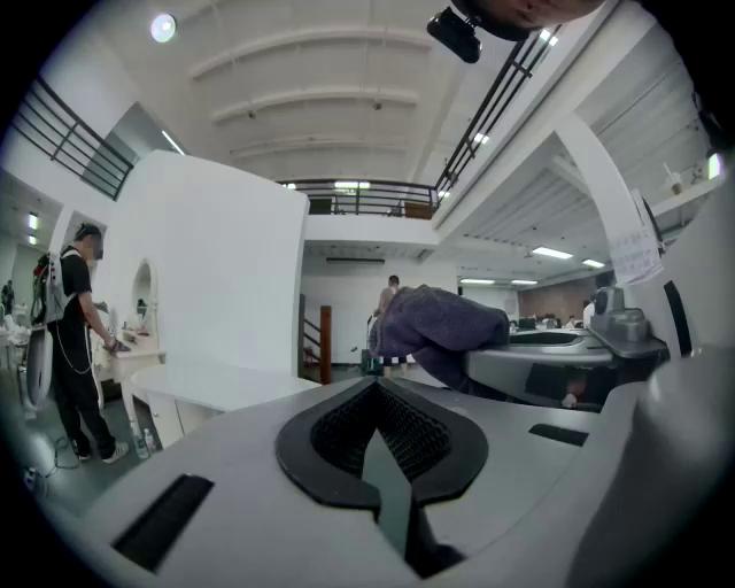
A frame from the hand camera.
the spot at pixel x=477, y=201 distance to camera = 1.69 metres
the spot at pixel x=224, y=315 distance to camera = 0.99 metres
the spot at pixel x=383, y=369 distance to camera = 3.15 metres
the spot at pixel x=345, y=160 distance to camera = 3.88 metres
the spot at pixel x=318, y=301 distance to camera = 3.72 metres
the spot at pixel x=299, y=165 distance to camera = 3.82 metres
